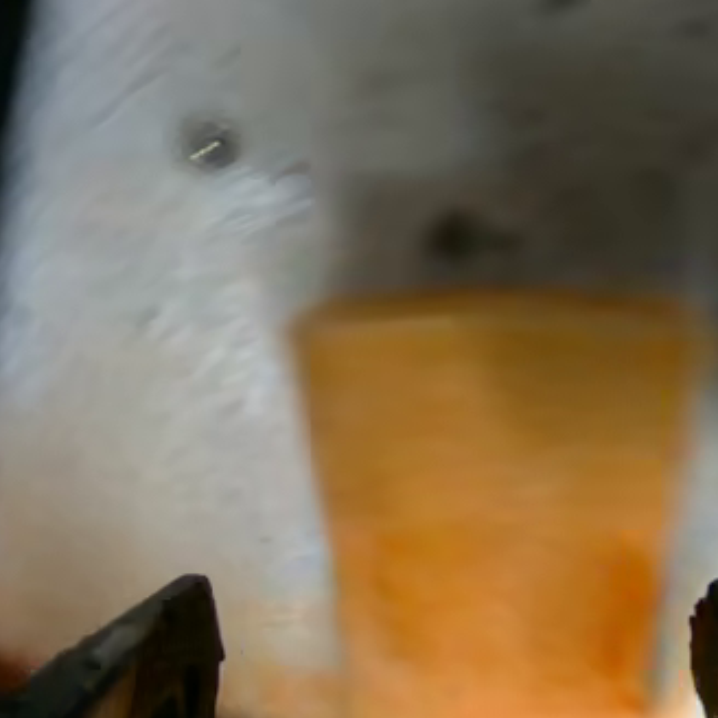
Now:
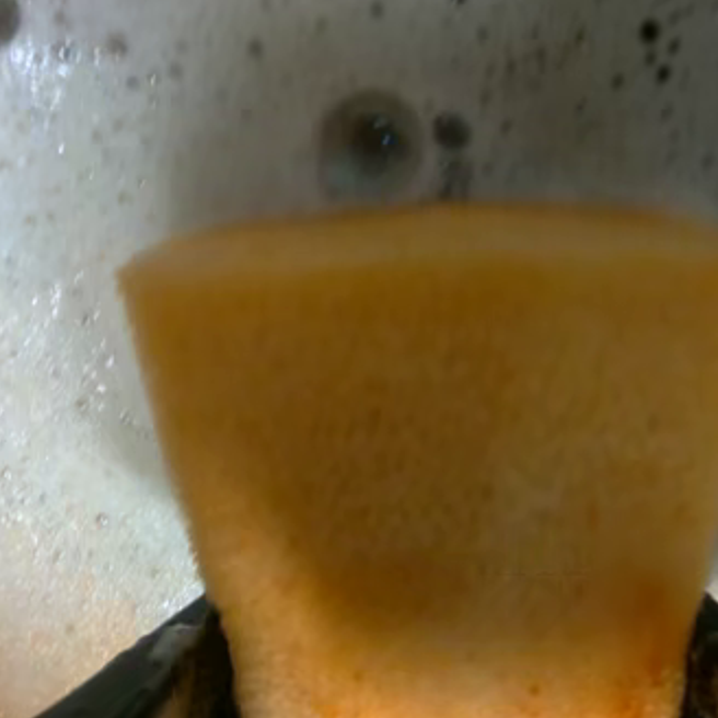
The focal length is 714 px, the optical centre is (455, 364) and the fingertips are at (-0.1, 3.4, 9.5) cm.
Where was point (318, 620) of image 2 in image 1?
[398, 569]
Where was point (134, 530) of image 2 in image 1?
[267, 502]
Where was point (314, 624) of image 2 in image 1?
[396, 572]
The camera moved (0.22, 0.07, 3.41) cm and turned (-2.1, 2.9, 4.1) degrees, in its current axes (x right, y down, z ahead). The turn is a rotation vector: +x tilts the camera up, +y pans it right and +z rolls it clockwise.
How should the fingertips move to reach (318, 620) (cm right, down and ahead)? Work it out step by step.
In image 1: (398, 569)
Lens distortion: small
Without the rotation = (398, 569) rotated by (2.1, -2.9, -4.1) degrees = (376, 547)
Disparity in y = 547 - 620 = -73 px
Pixels from centre = 547 - 364 = 183 px
Depth = (focal length * move down - pixels from centre * move ahead) / disparity = (714 * 0.07 - 183 * 3.41) / (-73) = (49.98 - 624.03) / (-73) = -574.05 / (-73) = 7.9 cm
Right of the camera = (x - centre x) * depth / focal length = (318 - 455) * 7.9 / 714 = -1.5 cm
Down from the camera = (y - centre y) * depth / focal length = (620 - 364) * 7.9 / 714 = 2.8 cm
From the fingertips = (right, down, depth) - fingertips = (-1.5, 2.8, 7.9) - (-0.1, 3.4, 9.5) = (-1.4, -0.6, -1.6) cm
Between the fingers? maybe
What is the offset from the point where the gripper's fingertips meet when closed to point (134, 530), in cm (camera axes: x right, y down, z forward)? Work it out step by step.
In image 1: (267, 502)
Lens distortion: small
Without the rotation = (267, 502) rotated by (2.1, -2.9, -4.1) degrees = (239, 491)
Disparity in x = 239 - 134 = 105 px
Pixels from centre = 239 - 455 = -216 px
Depth = (focal length * move right - pixels from centre * move ahead) / disparity = (714 * 0.22 - (-216) * 3.41) / 105 = (157.08 - (-736.56)) / 105 = 893.64 / 105 = 8.5 cm
Right of the camera = (x - centre x) * depth / focal length = (134 - 455) * 8.5 / 714 = -3.8 cm
Down from the camera = (y - centre y) * depth / focal length = (530 - 364) * 8.5 / 714 = 2.0 cm
From the fingertips = (right, down, depth) - fingertips = (-3.8, 2.0, 8.5) - (-0.1, 3.4, 9.5) = (-3.7, -1.4, -1.0) cm
Between the fingers? maybe
